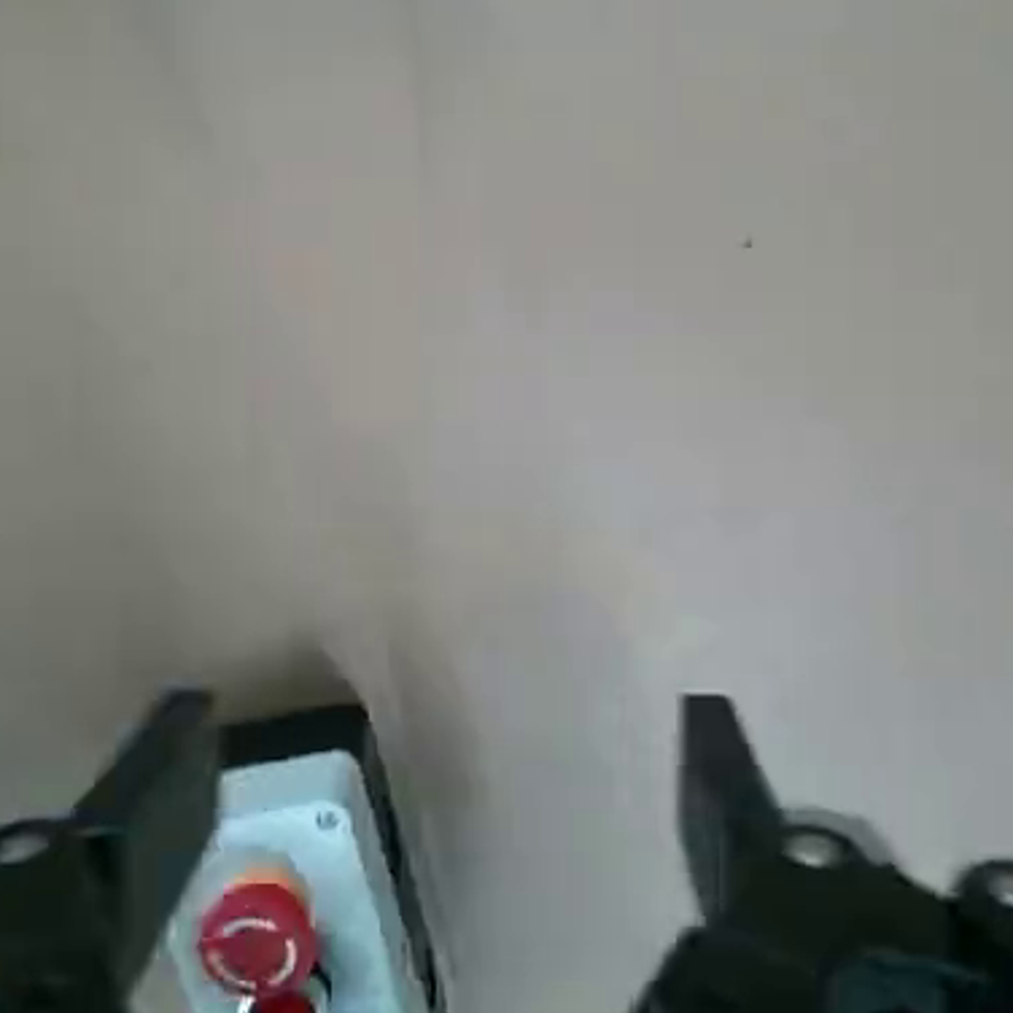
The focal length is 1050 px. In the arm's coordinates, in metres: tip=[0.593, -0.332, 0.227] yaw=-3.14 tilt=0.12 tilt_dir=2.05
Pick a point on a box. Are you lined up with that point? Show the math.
Box: pixel (311, 874)
Where the gripper would land: (461, 388)
Gap right in the image ≈ -0.052 m
Gap up in the image ≈ -0.150 m
Image right, in the arm's axes = (cos(yaw), sin(yaw)) = (cos(-3.14), sin(-3.14)) = (-1.000, -0.002)
Image up, in the arm's axes = (-sin(yaw), cos(yaw)) = (0.002, -1.000)
Move = gap right × image right + gap up × image up = -0.052 × (-1.000, -0.002) + (-0.150) × (0.002, -1.000) = (0.052, 0.150) m
New position = tip + move = (0.593, -0.332) + (0.052, 0.150) = (0.645, -0.182) m
Length of the move = √(0.052² + 0.150²) = 0.159 m
Lined up (within 0.02 m)? 0.159 ≥ 0.02, so no
